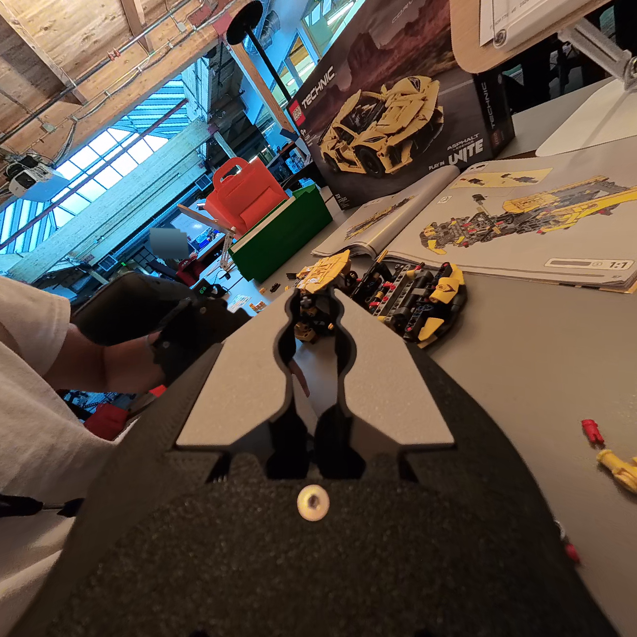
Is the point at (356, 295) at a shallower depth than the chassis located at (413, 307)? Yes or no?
no
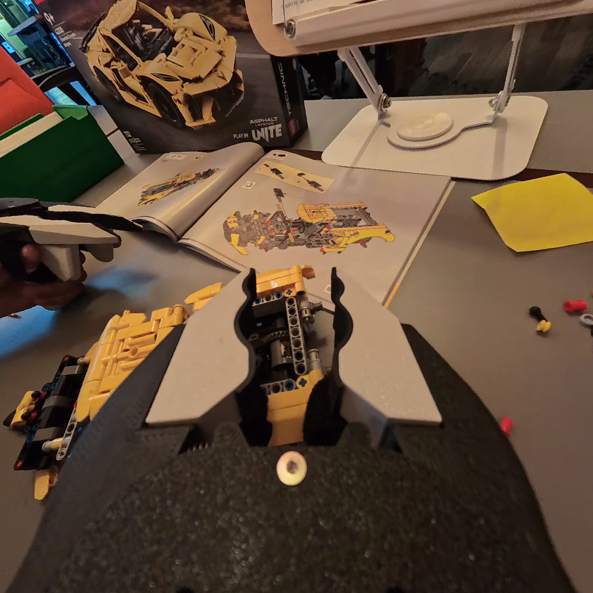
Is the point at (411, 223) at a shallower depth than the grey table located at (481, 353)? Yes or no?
no
